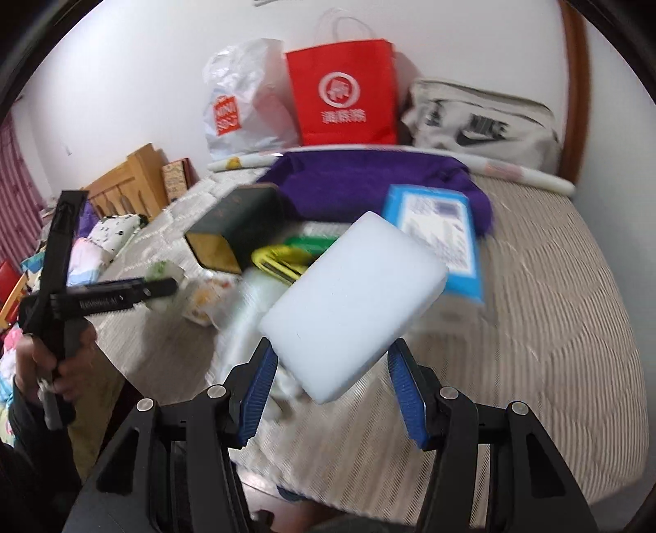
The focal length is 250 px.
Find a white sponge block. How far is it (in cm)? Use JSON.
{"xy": [358, 298], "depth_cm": 10.6}
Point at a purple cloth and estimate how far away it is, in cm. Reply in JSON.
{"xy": [329, 185], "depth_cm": 41.2}
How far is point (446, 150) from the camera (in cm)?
41.9
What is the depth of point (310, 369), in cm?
10.2
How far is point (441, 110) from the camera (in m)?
0.396
